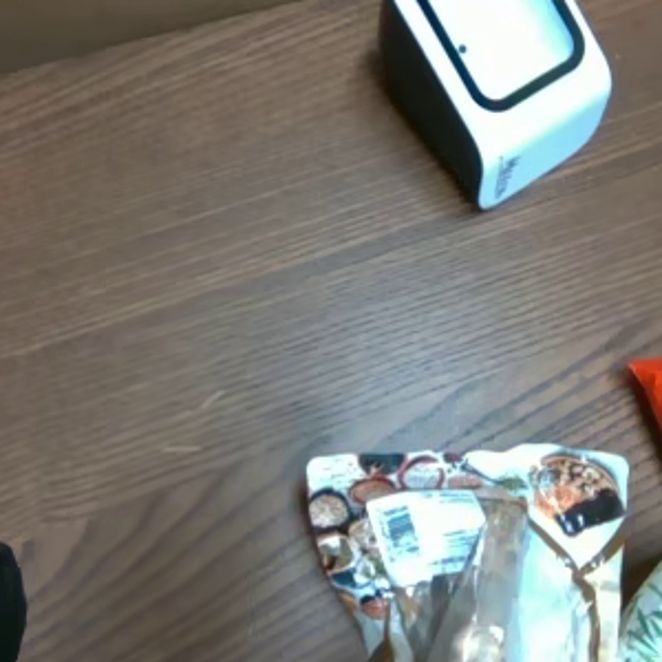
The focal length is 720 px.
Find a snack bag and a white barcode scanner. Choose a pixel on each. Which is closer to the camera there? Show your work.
Snack bag: at (468, 541), depth ≈ 31.4 cm
White barcode scanner: at (488, 49), depth ≈ 35.0 cm
Depths: 31.4 < 35.0
Closer: snack bag
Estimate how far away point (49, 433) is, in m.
0.352
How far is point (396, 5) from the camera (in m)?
0.340
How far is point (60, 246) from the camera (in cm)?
37.9
